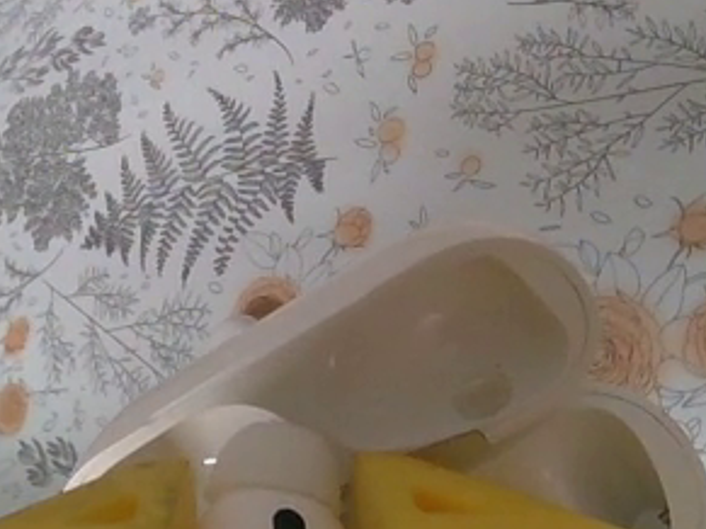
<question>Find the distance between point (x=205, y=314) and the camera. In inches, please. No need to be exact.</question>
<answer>17 in</answer>
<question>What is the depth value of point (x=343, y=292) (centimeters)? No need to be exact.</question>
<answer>9 cm</answer>
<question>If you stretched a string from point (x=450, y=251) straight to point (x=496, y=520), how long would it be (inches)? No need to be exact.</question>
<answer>1 in</answer>
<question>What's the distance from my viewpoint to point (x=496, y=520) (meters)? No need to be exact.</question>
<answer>0.08 m</answer>
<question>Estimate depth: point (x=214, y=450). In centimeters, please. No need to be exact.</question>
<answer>10 cm</answer>
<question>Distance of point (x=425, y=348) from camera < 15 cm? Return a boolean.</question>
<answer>true</answer>
